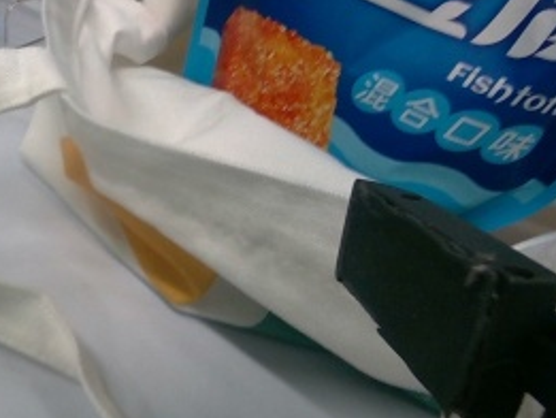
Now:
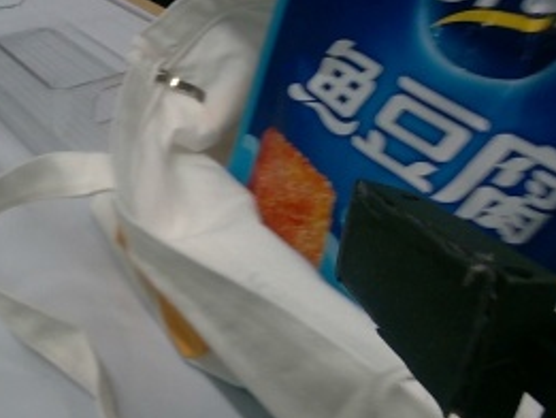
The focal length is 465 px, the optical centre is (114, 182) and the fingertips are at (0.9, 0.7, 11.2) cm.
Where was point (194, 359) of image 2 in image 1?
[189, 305]
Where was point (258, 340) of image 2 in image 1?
[303, 251]
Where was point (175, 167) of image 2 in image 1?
[122, 81]
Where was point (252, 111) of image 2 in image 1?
out of view
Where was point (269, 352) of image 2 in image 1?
[319, 266]
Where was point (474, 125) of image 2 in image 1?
out of view
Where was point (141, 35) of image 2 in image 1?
out of view
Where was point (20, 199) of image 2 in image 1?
out of view
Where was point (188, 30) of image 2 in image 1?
out of view
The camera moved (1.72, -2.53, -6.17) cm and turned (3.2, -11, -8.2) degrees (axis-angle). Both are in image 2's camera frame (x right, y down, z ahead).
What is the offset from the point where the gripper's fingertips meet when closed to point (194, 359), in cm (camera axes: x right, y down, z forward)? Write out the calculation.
In image 1: (189, 305)
Lens distortion: small
Corrected for the turn = (189, 305) rotated by (-3.2, 11, 8.2) degrees = (265, 357)
Shift in x = 265 − 194 = 71 px
Pixels from centre = 265 − 114 = 151 px
Depth = (focal length × move right − pixels from centre × move ahead) / shift = (465 × 1.72 − 151 × (-6.17)) / 71 = (799.8 − (-931.67)) / 71 = 1731.47 / 71 = 24.4 cm
Right of the camera = (x − centre x) × depth / focal length = (194 − 114) × 24.4 / 465 = 4.2 cm
Down from the camera = (y − centre y) × depth / focal length = (359 − 182) × 24.4 / 465 = 9.3 cm
From the fingertips = (right, down, depth) − fingertips = (4.2, 9.3, 24.4) − (0.9, 0.7, 11.2) = (3.3, 8.6, 13.2) cm
If I closed now, would that point be between the fingertips? no
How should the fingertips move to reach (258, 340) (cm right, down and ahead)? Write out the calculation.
In image 1: (303, 251)
Lens distortion: small
Corrected for the turn = (303, 251) rotated by (-3.2, 11, 8.2) degrees = (404, 323)
Shift in x = 404 − 258 = 146 px
Pixels from centre = 404 − 114 = 290 px
Depth = (focal length × move right − pixels from centre × move ahead) / shift = (465 × 1.72 − 290 × (-6.17)) / 146 = (799.8 − (-1789.3)) / 146 = 2589.1 / 146 = 17.7 cm
Right of the camera = (x − centre x) × depth / focal length = (258 − 114) × 17.7 / 465 = 5.5 cm
Down from the camera = (y − centre y) × depth / focal length = (340 − 182) × 17.7 / 465 = 6.0 cm
From the fingertips = (right, down, depth) − fingertips = (5.5, 6.0, 17.7) − (0.9, 0.7, 11.2) = (4.6, 5.3, 6.5) cm
If I closed now, would that point be between the fingertips? no
